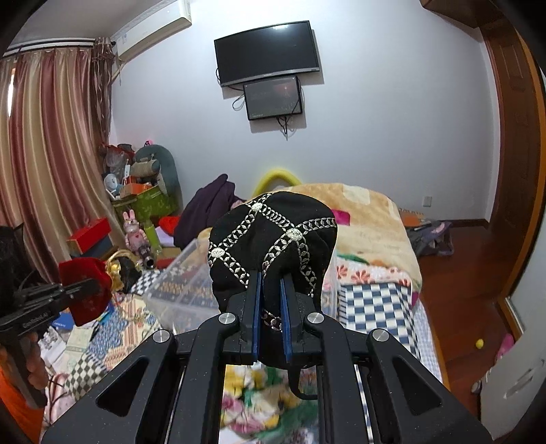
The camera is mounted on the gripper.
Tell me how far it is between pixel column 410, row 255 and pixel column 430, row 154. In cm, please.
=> I'd say 128.8 cm.
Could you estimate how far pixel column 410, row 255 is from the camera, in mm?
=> Approximately 543 mm.
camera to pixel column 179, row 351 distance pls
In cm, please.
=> Its depth is about 6.1 cm.
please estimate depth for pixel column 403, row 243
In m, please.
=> I'd say 0.601 m.
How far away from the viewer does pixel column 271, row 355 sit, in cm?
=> Its depth is about 10.4 cm.
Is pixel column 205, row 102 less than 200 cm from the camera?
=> yep
